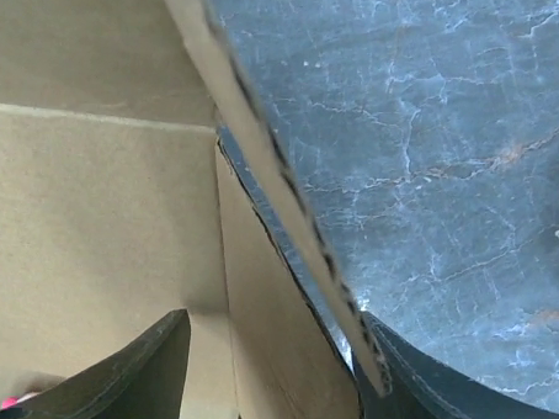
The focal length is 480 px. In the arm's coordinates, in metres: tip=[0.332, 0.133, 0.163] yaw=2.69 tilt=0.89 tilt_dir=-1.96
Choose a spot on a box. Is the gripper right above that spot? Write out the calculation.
Box: at (69, 203)
Where the gripper would land: (289, 293)
Error right in the picture ≈ -0.058 m
Error up in the picture ≈ 0.035 m
Picture right, in the arm's axes = (cos(yaw), sin(yaw)) = (cos(2.69), sin(2.69)) = (-0.900, 0.436)
Picture up, in the arm's axes = (-sin(yaw), cos(yaw)) = (-0.436, -0.900)
Move = error right * picture right + error up * picture up = -0.058 * (-0.900, 0.436) + 0.035 * (-0.436, -0.900) = (0.037, -0.057) m
New position = tip + move = (0.332, 0.133) + (0.037, -0.057) = (0.369, 0.076) m
Length of the move = sqrt(0.037^2 + (-0.057)^2) = 0.068 m
Lined up (within 0.02 m)? 0.068 >= 0.02, so no
